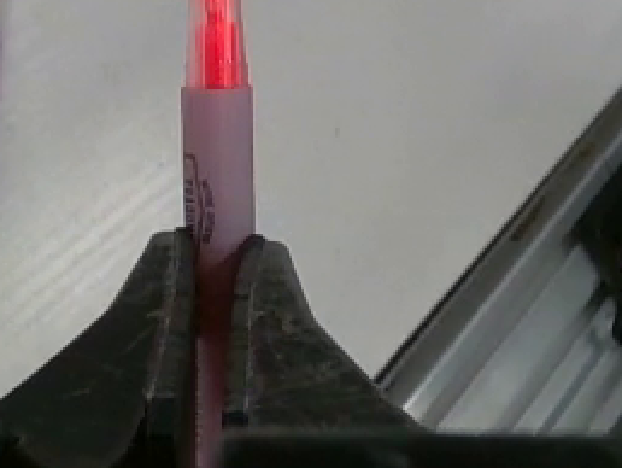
The distance between the lens and point <408, 242> is 0.355 meters.
The camera is separated from point <476, 44> by 0.374 meters.
The 3D distance between point <408, 242> and point <256, 42> comes to 0.095 meters.
In camera coordinates, point <266, 49> has a depth of 0.320 meters.
From where the picture was taken, point <514, 237> is about 0.387 meters away.
Out of point <201, 20> and point <32, 218>, the one further from the camera is point <32, 218>.
The actual distance between point <201, 20> and point <32, 218> is close to 0.160 meters.
The range from the camera to point <256, 42> is 0.317 meters.
